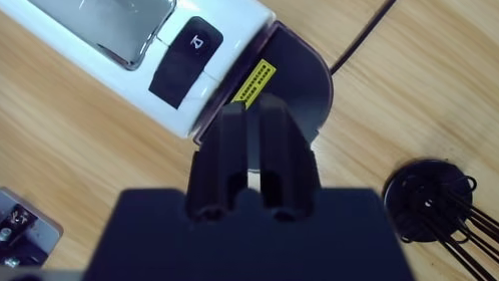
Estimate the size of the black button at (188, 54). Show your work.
Physical size ≈ 4.7 cm
Edges: (160, 97), (209, 24)
Apparent size = √((209 − 160)² + (97 − 24)²) = 88 px
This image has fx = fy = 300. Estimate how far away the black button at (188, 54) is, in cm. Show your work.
Distance from the camera = focal length × physical size ÷ apparent size = 300 × 4.7 ÷ 88 = 16.0 cm
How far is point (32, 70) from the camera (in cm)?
38.7
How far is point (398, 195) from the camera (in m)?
0.381
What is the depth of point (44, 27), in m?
0.168
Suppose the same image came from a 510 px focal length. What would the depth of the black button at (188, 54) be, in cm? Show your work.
Distance from the camera = focal length × physical size ÷ apparent size = 510 × 4.7 ÷ 88 = 27.2 cm
